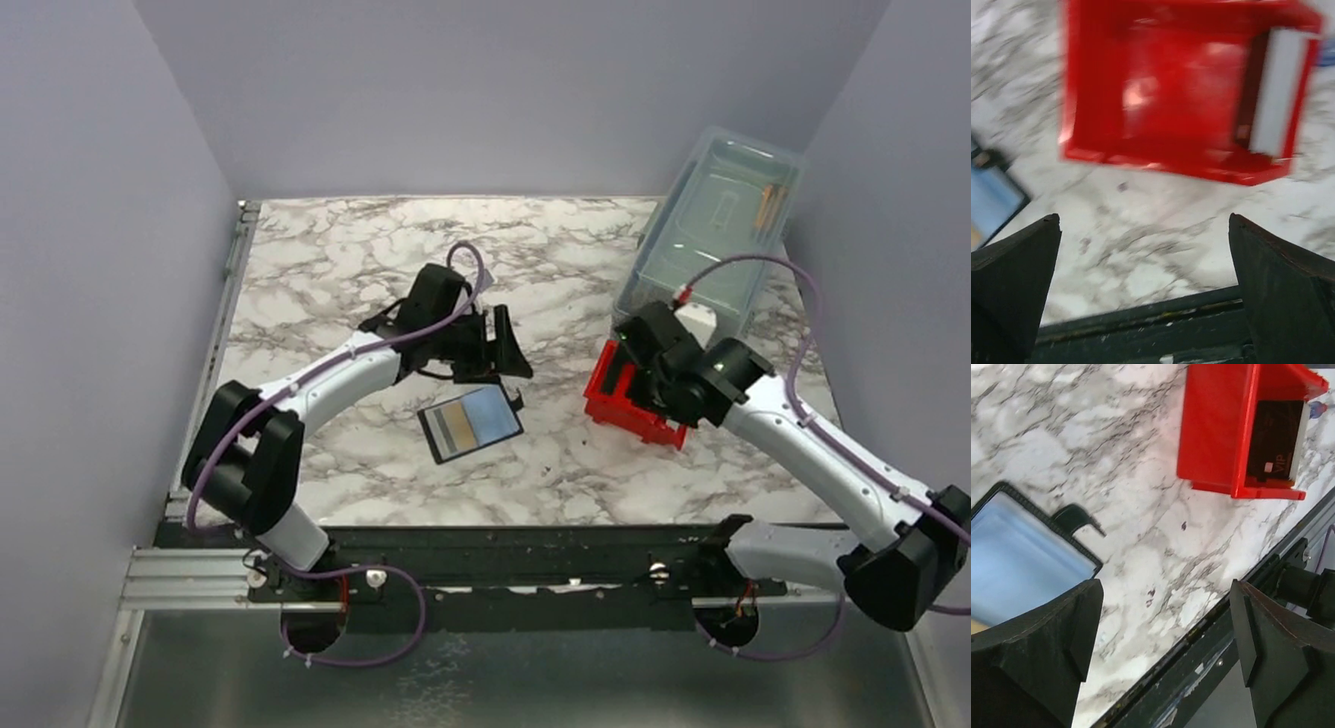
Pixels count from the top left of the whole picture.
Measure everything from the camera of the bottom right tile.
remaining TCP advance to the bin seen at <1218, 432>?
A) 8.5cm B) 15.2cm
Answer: B
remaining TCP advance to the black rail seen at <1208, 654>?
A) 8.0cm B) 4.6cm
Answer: A
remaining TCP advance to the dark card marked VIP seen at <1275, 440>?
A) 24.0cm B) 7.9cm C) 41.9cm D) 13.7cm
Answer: A
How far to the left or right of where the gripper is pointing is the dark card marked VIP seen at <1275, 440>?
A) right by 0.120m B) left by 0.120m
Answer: A
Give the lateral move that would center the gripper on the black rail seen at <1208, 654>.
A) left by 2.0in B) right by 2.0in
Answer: B
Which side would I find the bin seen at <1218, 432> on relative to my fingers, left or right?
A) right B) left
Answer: A
